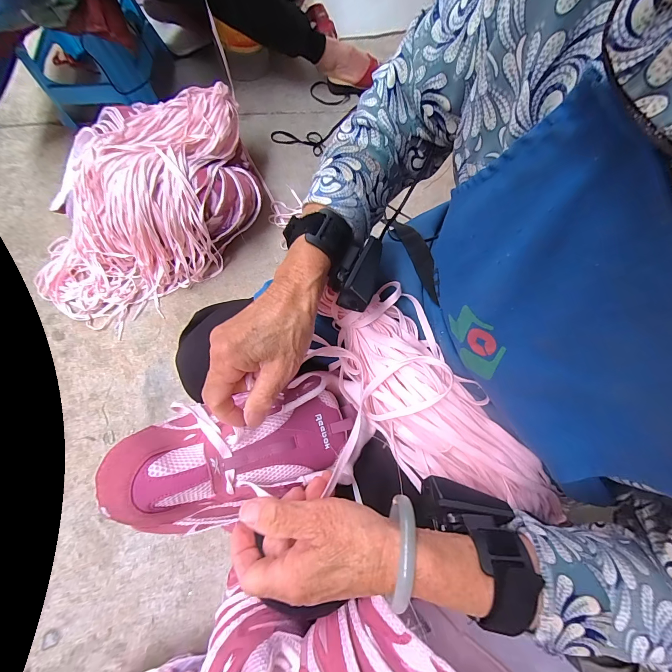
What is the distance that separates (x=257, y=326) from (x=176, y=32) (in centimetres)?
133.1

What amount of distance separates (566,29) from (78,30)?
3.431 feet

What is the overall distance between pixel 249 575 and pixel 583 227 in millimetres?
300

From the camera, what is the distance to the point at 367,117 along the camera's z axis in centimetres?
26.7

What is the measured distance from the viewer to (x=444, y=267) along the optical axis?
0.308 meters

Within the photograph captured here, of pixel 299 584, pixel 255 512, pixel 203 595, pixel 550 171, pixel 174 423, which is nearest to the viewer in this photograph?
pixel 550 171

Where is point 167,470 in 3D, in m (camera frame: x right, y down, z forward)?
(-0.135, 0.107, 0.252)

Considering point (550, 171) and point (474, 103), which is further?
point (474, 103)

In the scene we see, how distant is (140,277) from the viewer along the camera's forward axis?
0.825m

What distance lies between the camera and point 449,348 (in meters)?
0.322

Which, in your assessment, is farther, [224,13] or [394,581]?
[224,13]

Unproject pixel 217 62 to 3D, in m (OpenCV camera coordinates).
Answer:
(-0.372, -0.855, 0.989)

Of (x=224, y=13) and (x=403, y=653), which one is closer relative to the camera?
(x=403, y=653)

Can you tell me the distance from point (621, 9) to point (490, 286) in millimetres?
148

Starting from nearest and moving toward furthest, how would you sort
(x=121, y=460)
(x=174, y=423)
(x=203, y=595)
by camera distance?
(x=121, y=460) < (x=174, y=423) < (x=203, y=595)

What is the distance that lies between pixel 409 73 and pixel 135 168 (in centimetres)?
63.7

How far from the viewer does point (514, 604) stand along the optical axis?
191 mm

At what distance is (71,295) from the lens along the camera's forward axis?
801 mm

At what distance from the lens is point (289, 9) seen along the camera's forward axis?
0.856 metres

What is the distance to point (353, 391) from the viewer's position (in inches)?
14.03

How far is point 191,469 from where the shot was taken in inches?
10.19

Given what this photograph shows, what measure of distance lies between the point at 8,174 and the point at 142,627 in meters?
1.229

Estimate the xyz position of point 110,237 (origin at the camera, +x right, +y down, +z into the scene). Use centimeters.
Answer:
(-52.6, -22.9, 73.8)
